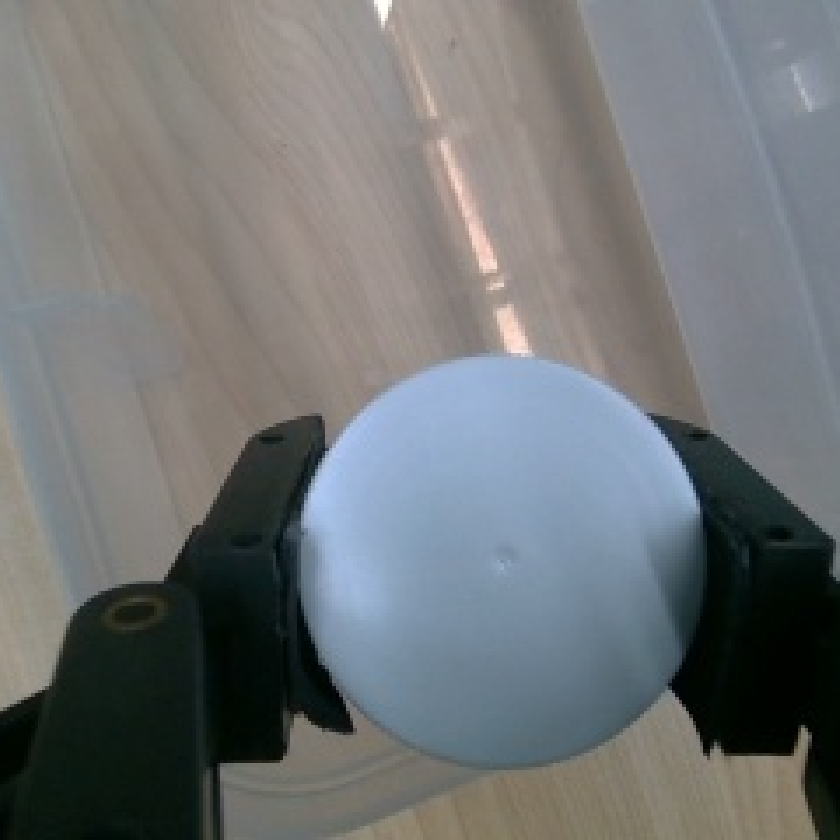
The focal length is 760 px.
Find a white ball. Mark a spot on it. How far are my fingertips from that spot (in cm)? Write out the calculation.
Where the fingertips would meet: at (475, 464), depth: about 11.2 cm
White ball: at (505, 533), depth: about 7.9 cm
Forward = object depth - fingertip depth = 7.9 - 11.2 = -3.3 cm
Right of the fingertips: about 0.1 cm
Down from the fingertips: about 0.5 cm
Distance = sqrt(forward^2 + right^2 + down^2) = sqrt((-3.3)^2 + 0.1^2 + 0.5^2) = 3.3 cm
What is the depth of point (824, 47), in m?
0.27
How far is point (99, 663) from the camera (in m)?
0.06
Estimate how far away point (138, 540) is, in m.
0.22
